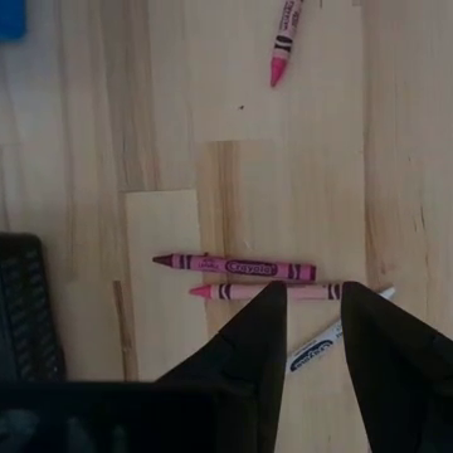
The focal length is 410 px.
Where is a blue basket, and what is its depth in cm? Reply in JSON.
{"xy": [0, 20], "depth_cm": 19.5}
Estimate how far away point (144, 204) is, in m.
0.230
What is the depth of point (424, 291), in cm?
22.8
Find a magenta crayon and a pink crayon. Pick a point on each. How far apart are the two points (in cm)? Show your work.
Magenta crayon: pixel (283, 271), depth ≈ 22.6 cm
Pink crayon: pixel (213, 291), depth ≈ 23.0 cm
Difference across the image ≈ 4.1 cm
Depth difference = 23.0 - 22.6 = 0.4 cm
Total distance = √(difference across the image² + depth difference²) = √(4.1² + 0.4²) = 4.1 cm
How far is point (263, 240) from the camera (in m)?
0.229
